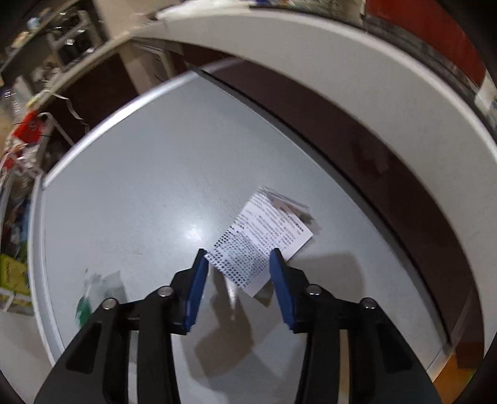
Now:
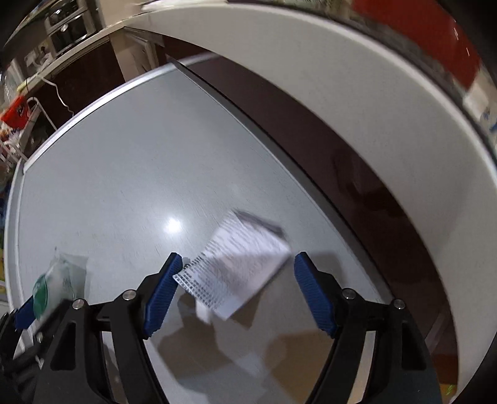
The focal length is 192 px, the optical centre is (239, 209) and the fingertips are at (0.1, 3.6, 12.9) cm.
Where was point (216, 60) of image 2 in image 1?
[240, 65]
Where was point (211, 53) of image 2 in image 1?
[233, 59]
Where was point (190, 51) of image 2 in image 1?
[213, 58]
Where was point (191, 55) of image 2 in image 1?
[211, 61]
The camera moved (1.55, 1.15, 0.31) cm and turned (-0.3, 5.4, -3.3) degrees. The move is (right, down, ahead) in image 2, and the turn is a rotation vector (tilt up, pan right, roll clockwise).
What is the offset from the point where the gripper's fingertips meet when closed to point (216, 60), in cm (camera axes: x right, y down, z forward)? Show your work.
Match in image 1: (240, 65)
Lens distortion: too large to triangulate
Depth ≈ 14.2 cm
Right of the camera ≈ -2.2 cm
Down from the camera ≈ -14.3 cm
From the fingertips = (right, down, depth) - fingertips = (-2.2, -14.3, 14.2) - (0.1, 3.6, 12.9) = (-2.3, -17.9, 1.3) cm
If I closed now, would that point be between the fingertips? no
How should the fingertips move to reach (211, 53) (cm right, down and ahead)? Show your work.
Match in image 1: (233, 59)
Lens distortion: too large to triangulate
Depth ≈ 14.1 cm
Right of the camera ≈ -2.8 cm
Down from the camera ≈ -15.3 cm
From the fingertips = (right, down, depth) - fingertips = (-2.8, -15.3, 14.1) - (0.1, 3.6, 12.9) = (-2.9, -18.9, 1.2) cm
If I closed now, would that point be between the fingertips? no
